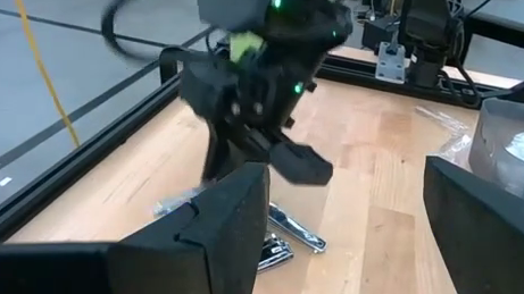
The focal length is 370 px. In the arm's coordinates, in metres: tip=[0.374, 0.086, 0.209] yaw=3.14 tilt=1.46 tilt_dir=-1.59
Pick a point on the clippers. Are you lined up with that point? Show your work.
Clippers: pixel (294, 228)
Where the gripper would land, going straight down: below the picture
Gap right in the picture ~ -0.006 m
Gap up in the picture ~ 0.172 m
Picture right, in the arm's axes = (cos(yaw), sin(yaw)) = (cos(3.14), sin(3.14)) = (-1.000, 0.002)
Picture up, in the arm's axes = (-sin(yaw), cos(yaw)) = (-0.002, -1.000)
Move = gap right * picture right + gap up * picture up = -0.006 * (-1.000, 0.002) + 0.172 * (-0.002, -1.000) = (0.006, -0.172) m
Goal = tip + move = (0.374, 0.086) + (0.006, -0.172) = (0.380, -0.086) m
Length of the move = sqrt(0.006**2 + (-0.172)**2) = 0.172 m
Lined up (within 0.02 m)? 0.172 >= 0.02, so no
